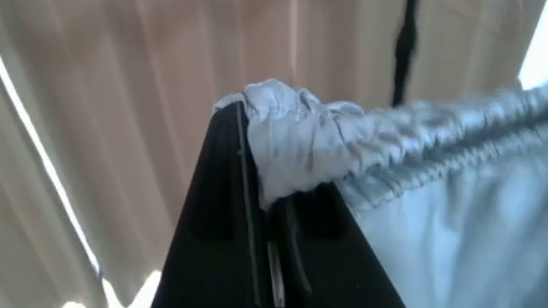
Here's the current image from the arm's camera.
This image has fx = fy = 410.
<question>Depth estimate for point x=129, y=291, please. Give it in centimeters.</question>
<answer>Roughly 107.9 centimeters.</answer>
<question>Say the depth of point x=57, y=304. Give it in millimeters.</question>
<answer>I'd say 1032 millimeters.</answer>
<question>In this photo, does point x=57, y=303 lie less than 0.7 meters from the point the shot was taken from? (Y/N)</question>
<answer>N.</answer>
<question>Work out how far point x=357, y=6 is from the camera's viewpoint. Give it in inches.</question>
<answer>Around 35.8 inches.</answer>
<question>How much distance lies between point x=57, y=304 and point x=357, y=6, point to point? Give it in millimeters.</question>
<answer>approx 1071 millimeters</answer>
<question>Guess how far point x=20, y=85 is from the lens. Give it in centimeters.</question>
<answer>Its depth is about 66.0 centimeters.</answer>
